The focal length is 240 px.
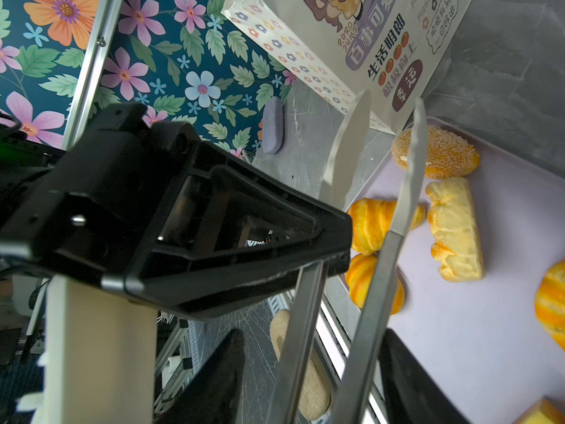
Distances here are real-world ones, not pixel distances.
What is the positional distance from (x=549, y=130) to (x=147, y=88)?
0.765 meters

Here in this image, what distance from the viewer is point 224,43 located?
615 mm

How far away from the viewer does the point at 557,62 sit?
22.7 centimetres

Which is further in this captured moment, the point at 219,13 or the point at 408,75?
the point at 219,13

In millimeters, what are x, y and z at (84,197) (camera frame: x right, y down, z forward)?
(-63, -5, 85)

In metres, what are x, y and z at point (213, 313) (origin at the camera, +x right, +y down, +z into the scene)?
(-0.033, 0.048, 0.126)

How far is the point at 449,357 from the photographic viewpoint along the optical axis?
0.261 m

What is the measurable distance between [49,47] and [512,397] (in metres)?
0.890

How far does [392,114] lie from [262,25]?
0.689ft

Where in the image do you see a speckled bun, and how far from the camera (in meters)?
(438, 154), 0.266 meters

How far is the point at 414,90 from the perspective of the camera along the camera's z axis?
338 mm

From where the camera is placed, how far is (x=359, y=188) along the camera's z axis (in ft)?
1.343

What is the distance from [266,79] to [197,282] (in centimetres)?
71.5

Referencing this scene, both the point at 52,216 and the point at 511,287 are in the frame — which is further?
the point at 511,287

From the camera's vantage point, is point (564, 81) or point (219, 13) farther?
point (219, 13)

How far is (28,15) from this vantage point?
490 mm

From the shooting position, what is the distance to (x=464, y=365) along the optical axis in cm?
24.8

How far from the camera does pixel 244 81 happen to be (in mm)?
680
